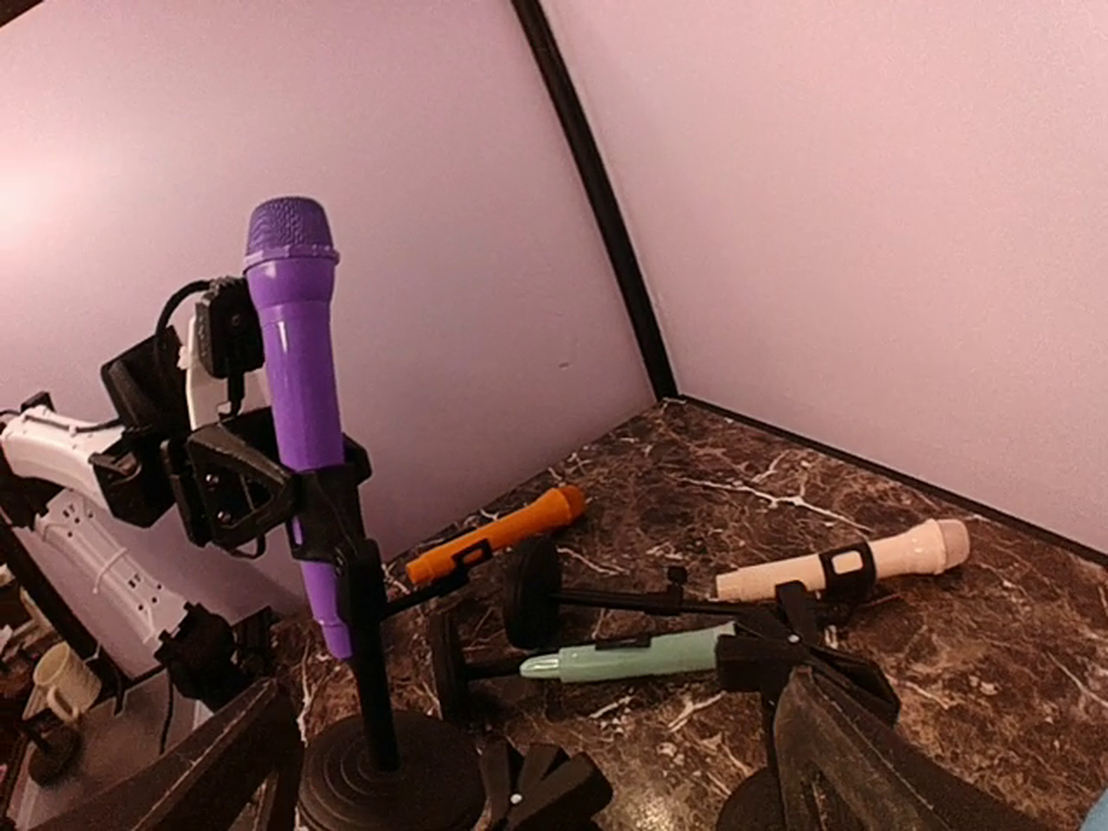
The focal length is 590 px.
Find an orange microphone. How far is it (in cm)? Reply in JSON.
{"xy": [560, 506], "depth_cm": 70.8}
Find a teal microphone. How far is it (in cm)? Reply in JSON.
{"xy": [644, 657], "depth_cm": 44.7}
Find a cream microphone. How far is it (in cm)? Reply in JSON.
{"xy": [932, 546], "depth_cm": 41.9}
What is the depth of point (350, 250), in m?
0.74
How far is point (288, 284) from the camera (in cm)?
23.0
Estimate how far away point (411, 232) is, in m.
0.77
